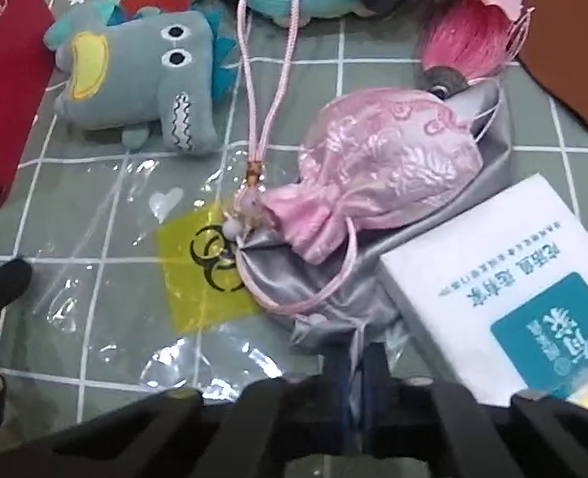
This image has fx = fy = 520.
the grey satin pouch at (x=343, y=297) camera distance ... 6.6 inches
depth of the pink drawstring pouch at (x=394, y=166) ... 6.3 inches
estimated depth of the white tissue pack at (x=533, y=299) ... 6.0 inches
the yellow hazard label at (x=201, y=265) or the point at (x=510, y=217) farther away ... The yellow hazard label at (x=201, y=265)
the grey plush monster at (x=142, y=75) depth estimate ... 8.0 inches
